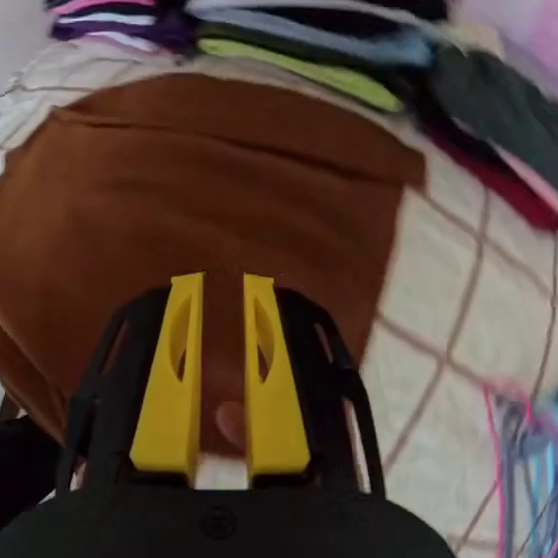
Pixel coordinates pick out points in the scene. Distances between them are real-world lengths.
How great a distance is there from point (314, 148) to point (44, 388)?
0.524 m

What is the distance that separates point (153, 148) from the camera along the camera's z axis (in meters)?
0.381

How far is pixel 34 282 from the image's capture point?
30.1cm

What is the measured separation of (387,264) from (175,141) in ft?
1.176

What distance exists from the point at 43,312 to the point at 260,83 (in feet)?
1.823

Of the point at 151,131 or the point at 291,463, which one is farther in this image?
the point at 151,131

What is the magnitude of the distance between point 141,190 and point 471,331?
51.1 centimetres

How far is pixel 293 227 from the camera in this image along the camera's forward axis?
1.187ft

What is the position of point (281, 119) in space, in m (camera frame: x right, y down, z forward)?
(0.012, -0.256, 0.414)

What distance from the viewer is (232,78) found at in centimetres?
48.5

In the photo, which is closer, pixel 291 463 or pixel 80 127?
pixel 291 463

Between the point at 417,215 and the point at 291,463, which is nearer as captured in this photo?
the point at 291,463

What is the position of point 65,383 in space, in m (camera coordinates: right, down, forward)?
(-0.270, 0.130, 0.265)

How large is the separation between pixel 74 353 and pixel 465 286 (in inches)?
21.67

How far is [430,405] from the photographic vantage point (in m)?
0.313

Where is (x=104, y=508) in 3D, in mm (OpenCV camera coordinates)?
(-32, 44, 34)

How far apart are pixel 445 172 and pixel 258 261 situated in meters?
0.372

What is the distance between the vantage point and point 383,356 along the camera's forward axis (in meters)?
0.327

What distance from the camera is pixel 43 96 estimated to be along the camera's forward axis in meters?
0.483

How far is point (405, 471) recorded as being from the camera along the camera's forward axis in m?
0.284

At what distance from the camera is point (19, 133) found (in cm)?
44.0
